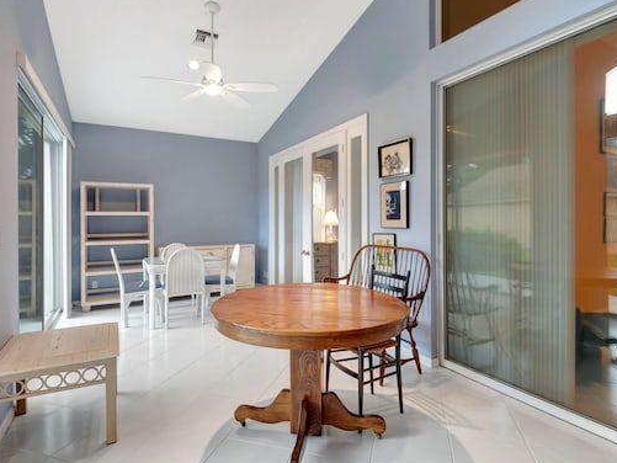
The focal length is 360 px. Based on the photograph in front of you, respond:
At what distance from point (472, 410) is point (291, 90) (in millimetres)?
4106

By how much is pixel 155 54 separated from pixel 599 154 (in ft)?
12.8

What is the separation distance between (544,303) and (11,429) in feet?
10.3

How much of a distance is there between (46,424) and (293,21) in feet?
12.2

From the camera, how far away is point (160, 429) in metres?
2.03

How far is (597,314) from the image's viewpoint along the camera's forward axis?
1.95 m

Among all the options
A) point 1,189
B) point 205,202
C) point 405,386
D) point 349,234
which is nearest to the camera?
point 1,189

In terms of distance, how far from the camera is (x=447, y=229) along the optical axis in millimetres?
2846

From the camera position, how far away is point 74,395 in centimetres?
240

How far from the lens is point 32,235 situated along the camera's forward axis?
3.01m

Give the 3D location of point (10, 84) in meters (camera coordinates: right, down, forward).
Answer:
(-1.75, -0.87, 2.12)

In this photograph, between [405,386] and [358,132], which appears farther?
[358,132]

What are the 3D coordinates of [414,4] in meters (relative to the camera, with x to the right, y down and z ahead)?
(0.86, -1.85, 2.94)

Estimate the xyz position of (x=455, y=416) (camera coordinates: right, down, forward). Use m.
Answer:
(0.86, 1.09, 2.15)

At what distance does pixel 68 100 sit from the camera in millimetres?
4476

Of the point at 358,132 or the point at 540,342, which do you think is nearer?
the point at 540,342

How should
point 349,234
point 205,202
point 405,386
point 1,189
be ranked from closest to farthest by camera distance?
1. point 1,189
2. point 405,386
3. point 349,234
4. point 205,202

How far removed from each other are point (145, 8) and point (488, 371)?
13.1ft

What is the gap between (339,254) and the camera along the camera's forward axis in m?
4.07

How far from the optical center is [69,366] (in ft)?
5.97

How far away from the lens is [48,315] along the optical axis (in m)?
3.94

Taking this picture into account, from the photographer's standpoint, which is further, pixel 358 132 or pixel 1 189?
pixel 358 132

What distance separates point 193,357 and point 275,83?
10.9ft
